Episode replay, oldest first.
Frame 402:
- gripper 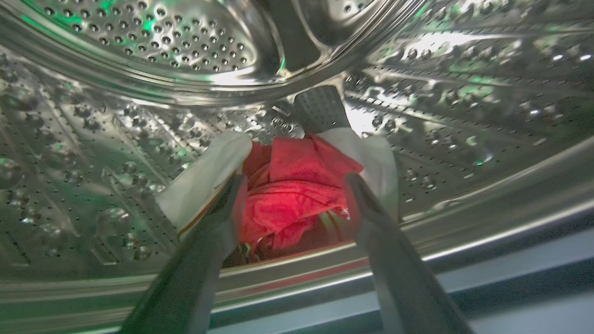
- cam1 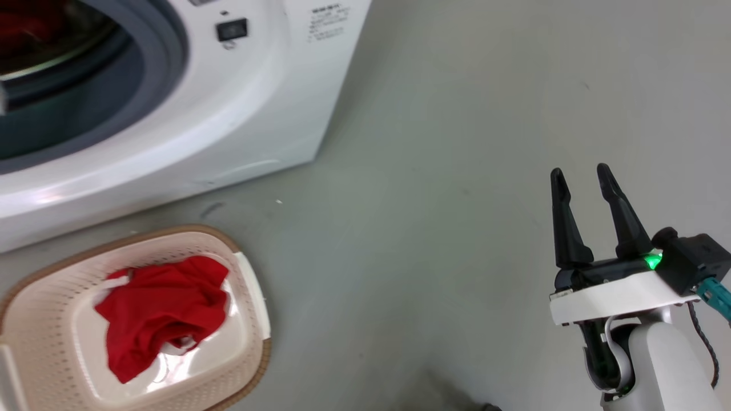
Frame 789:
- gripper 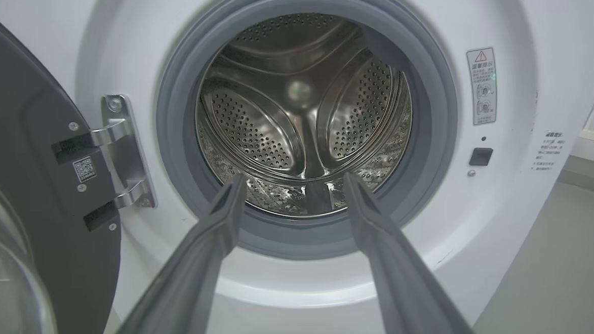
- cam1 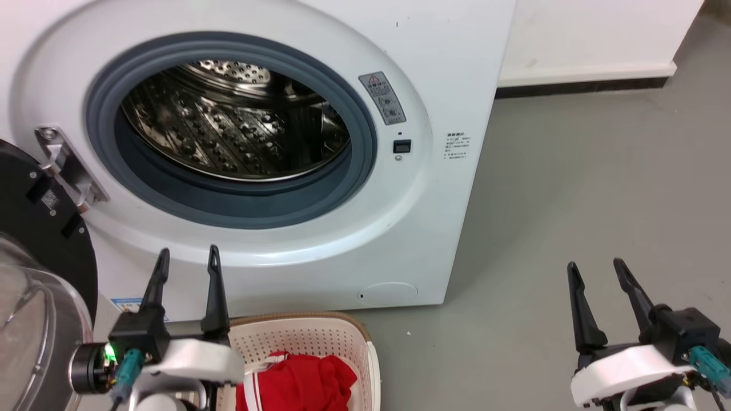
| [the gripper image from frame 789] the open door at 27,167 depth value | 18.8 cm |
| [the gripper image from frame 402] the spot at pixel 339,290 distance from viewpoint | 15.4 cm |
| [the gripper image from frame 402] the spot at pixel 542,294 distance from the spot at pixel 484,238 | 3.4 cm |
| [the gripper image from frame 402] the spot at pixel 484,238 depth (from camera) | 13.4 cm |
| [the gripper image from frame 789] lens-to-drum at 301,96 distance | 64.4 cm |
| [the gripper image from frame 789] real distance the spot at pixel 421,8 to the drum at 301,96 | 43.6 cm |
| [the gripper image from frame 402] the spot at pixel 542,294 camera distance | 11.1 cm |
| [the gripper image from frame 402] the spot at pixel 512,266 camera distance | 12.2 cm |
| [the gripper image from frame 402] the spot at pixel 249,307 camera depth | 15.1 cm |
